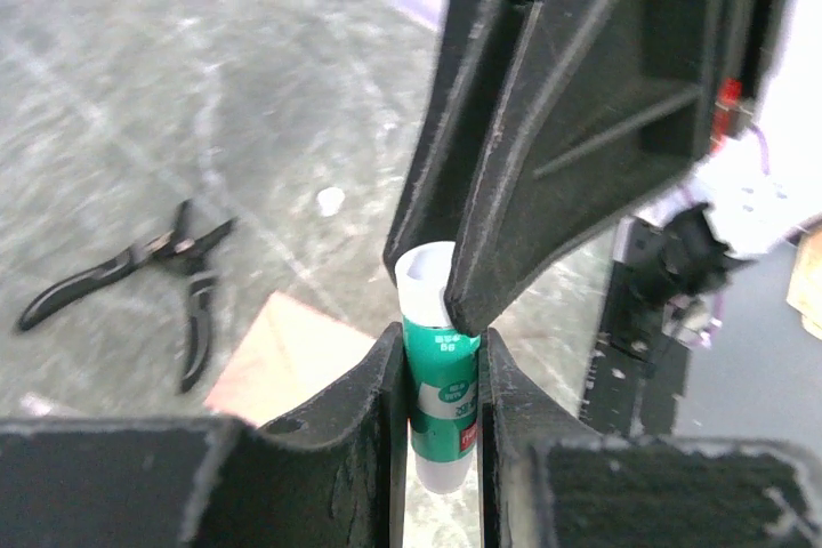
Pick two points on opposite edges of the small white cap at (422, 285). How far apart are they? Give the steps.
True size ≈ 1.8 cm
Endpoints: (422, 325), (424, 244)
Apparent size = √((424 - 422)² + (325 - 244)²) = 81 px
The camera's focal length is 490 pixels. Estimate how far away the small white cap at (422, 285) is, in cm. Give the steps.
Depth = focal length × true size / apparent size = 490 × 1.8 / 81 = 10.9 cm
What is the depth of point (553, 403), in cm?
8.8
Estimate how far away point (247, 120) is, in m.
0.516
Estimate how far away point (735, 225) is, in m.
0.472
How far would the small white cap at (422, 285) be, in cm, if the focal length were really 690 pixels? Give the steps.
Depth = focal length × true size / apparent size = 690 × 1.8 / 81 = 15.3 cm
